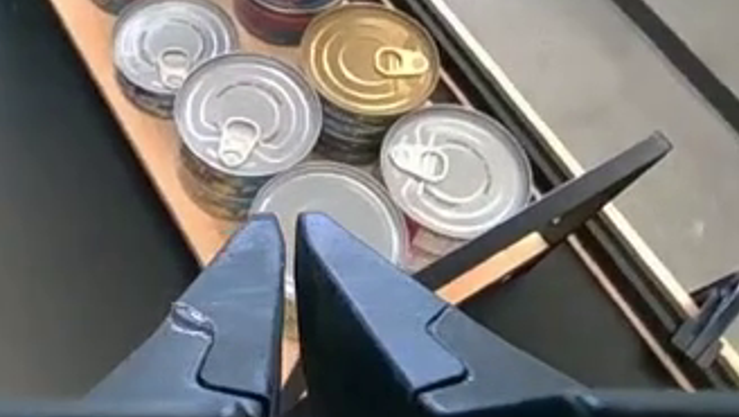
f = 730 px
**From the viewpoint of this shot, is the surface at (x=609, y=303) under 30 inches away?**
yes

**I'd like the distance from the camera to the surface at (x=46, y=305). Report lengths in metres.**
0.447 metres

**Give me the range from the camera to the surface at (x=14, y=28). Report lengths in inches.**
20.7 inches

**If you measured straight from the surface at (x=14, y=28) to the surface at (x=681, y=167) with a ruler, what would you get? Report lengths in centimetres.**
145.0 centimetres

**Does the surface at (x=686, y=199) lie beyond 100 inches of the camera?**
no

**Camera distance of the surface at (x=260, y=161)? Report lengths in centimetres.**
40.6 centimetres

